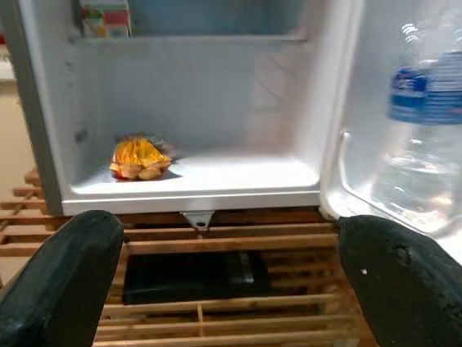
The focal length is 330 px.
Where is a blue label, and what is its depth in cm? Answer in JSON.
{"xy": [425, 97], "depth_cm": 25.3}
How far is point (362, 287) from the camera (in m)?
0.090
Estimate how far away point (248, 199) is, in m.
0.445
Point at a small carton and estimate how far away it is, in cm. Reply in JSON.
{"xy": [105, 16], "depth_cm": 45.8}
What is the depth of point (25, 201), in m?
0.493
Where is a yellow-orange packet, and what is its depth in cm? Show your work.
Pixel: (138, 158)
Endpoints: (112, 157), (171, 158)
Apparent span = sqrt((171 - 112)**2 + (158 - 157)**2) = 59 px
True span ~ 8.2 cm
Depth = focal length * true span / apparent span = 330 * 8.2 / 59 = 45.9 cm
